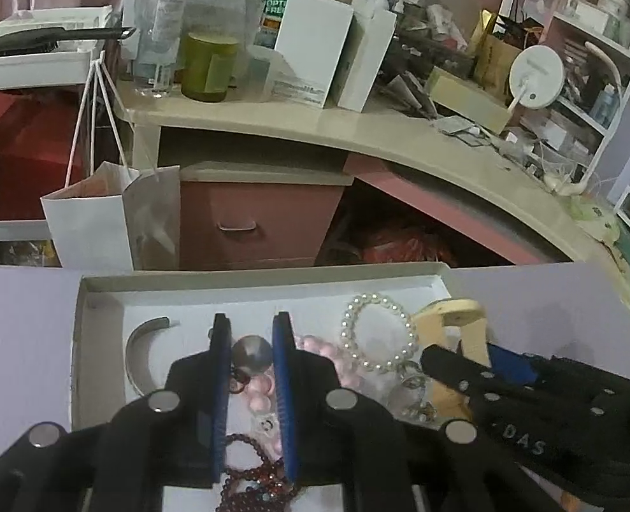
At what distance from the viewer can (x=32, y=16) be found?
48.8 centimetres

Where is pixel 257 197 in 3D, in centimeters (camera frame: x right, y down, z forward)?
(-9.6, -9.7, 64.3)

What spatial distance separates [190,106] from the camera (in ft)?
1.640

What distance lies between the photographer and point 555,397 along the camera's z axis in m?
0.148

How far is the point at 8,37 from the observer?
35.3 centimetres

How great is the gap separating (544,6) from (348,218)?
0.799 m

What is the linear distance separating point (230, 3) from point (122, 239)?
38.0 cm

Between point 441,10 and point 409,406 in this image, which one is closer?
point 409,406

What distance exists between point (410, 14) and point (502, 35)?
1.050ft

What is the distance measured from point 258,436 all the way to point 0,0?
0.896 m

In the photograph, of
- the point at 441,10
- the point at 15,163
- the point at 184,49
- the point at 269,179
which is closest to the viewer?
the point at 15,163

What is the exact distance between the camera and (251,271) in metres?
0.265

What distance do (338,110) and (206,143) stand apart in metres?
0.244

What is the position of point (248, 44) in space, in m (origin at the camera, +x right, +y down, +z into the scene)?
(-0.095, -0.327, 0.538)

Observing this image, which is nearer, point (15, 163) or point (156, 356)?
point (156, 356)

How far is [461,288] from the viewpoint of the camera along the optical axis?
1.078 ft

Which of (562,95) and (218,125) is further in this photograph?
(562,95)

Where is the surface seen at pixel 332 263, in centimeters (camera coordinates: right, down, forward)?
(4.6, 1.9, 100.6)

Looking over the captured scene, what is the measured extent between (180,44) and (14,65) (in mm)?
242

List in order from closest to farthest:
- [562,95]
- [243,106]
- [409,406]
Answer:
[409,406] < [243,106] < [562,95]

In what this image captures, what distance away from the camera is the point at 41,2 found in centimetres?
49.7

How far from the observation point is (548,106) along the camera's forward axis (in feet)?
2.743

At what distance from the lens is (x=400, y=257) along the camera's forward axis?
976 mm
